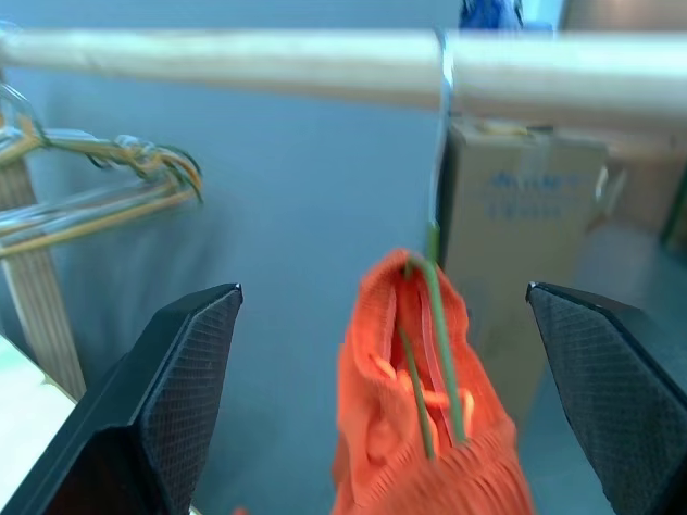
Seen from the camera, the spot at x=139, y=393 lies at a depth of 6.2 cm.
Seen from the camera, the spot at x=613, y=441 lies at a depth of 7.6 cm.
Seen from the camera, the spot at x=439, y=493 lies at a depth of 9.7 cm.
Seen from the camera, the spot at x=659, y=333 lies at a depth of 7.3 cm.
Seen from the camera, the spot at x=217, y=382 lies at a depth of 9.1 cm.
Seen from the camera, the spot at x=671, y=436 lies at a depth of 6.4 cm.
